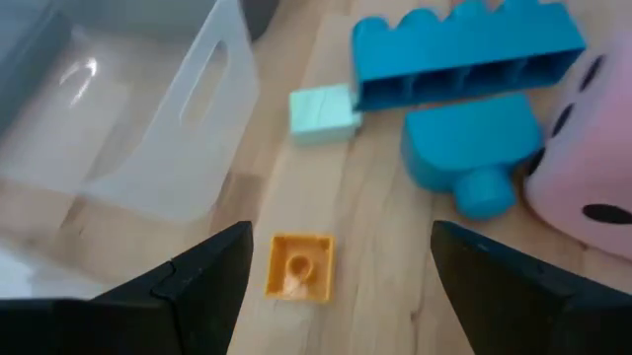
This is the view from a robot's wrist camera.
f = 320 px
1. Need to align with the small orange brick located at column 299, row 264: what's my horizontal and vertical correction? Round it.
0.02 m to the left, 0.04 m down
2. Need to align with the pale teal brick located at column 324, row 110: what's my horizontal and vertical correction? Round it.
0.01 m to the left, 0.03 m up
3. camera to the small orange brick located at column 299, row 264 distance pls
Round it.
~0.16 m
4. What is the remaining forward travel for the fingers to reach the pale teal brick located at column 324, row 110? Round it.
~0.11 m
